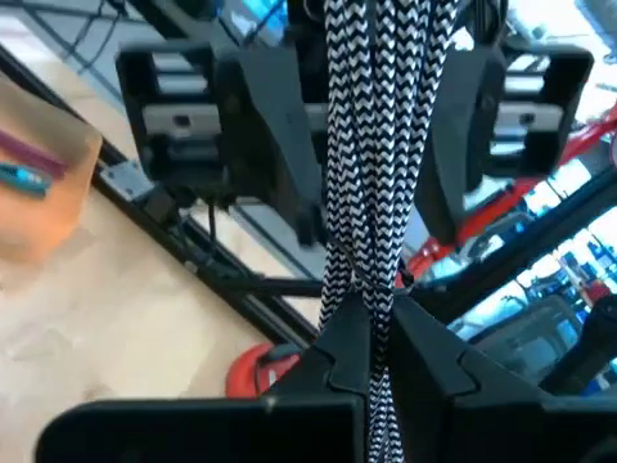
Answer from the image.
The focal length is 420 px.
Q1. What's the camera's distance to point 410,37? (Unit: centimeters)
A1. 7.8 centimetres

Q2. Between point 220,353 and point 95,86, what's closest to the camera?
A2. point 220,353

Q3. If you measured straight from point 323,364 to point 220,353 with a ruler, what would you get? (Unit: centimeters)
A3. 49.1 centimetres

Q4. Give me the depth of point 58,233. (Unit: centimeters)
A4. 44.2 centimetres

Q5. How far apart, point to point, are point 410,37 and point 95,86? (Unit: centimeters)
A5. 76.2 centimetres

